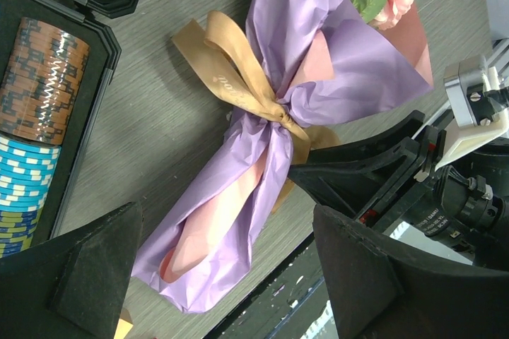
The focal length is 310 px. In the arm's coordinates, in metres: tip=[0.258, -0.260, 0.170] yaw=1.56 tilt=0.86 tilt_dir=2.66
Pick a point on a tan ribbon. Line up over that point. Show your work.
Tan ribbon: pixel (215, 46)
Going straight down, the gripper lands at: (150, 171)
Gap right in the image ~ 0.035 m
Gap up in the image ~ 0.099 m
Image right, in the arm's axes = (cos(yaw), sin(yaw)) = (cos(1.56), sin(1.56)) = (0.011, 1.000)
Image up, in the arm's axes = (-sin(yaw), cos(yaw)) = (-1.000, 0.011)
Move = gap right * image right + gap up * image up = 0.035 * (0.011, 1.000) + 0.099 * (-1.000, 0.011) = (-0.099, 0.036) m
Goal = tip + move = (0.258, -0.260) + (-0.099, 0.036) = (0.159, -0.224) m
Length of the move = sqrt((-0.099)**2 + 0.036**2) = 0.105 m
Lined up before moving (within 0.02 m)? 0.105 >= 0.02, so no
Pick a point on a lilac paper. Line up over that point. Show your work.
Lilac paper: pixel (376, 82)
Going straight down, the gripper lands at: (150, 171)
Gap right in the image ~ 0.180 m
Gap up in the image ~ 0.080 m
Image right, in the arm's axes = (cos(yaw), sin(yaw)) = (cos(1.56), sin(1.56)) = (0.011, 1.000)
Image up, in the arm's axes = (-sin(yaw), cos(yaw)) = (-1.000, 0.011)
Move = gap right * image right + gap up * image up = 0.180 * (0.011, 1.000) + 0.080 * (-1.000, 0.011) = (-0.078, 0.181) m
Goal = tip + move = (0.258, -0.260) + (-0.078, 0.181) = (0.180, -0.079) m
Length of the move = sqrt((-0.078)**2 + 0.181**2) = 0.197 m
Lined up before moving (within 0.02 m)? 0.197 >= 0.02, so no
